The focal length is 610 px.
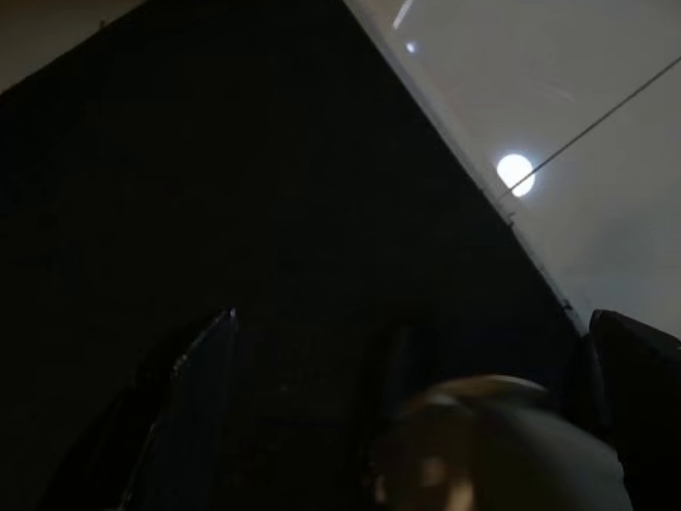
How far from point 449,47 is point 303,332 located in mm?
351

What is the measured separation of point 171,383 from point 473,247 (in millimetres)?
589

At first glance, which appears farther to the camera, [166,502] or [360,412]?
[360,412]

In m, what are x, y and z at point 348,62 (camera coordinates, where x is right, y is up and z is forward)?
(0.009, 0.206, 0.648)

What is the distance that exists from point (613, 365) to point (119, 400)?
7.9cm

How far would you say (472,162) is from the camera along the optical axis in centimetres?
66.1

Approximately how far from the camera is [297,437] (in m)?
0.60

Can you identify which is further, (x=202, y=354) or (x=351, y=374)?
(x=351, y=374)

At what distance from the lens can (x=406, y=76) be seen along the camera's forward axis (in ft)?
2.16

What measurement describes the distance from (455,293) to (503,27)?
30.8 centimetres

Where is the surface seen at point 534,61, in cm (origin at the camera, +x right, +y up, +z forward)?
(22.2, 22.2, 68.0)

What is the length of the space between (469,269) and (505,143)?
149mm

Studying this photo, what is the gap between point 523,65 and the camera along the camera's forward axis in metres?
0.68

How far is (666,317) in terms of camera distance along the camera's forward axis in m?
0.68

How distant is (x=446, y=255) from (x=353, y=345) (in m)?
0.14

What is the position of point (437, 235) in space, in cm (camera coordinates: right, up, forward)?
(10.5, 2.1, 64.4)

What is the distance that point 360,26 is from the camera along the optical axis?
65.3cm

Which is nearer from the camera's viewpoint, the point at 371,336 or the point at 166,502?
the point at 166,502

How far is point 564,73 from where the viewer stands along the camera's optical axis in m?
0.68

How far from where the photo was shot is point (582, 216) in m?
0.67

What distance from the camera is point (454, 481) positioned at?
0.937 ft
